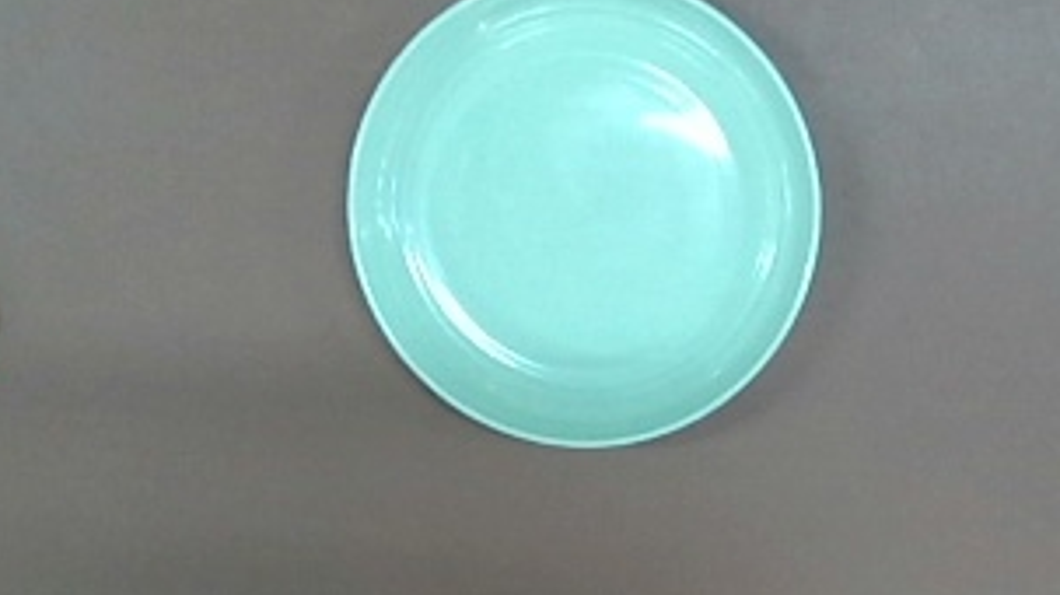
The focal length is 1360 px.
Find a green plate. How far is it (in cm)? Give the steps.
Position in the image: (585, 194)
Edge pixels: (351, 208), (816, 208)
Size in pixels = 816 - 351 = 465 px
Real size ≈ 19.5 cm
Distance from the camera = focal length * real size / size in pixels = 1360 * 19.5 / 465 = 57.0 cm
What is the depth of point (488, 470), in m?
0.615
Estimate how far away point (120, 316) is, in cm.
60.7
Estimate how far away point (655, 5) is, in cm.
55.7
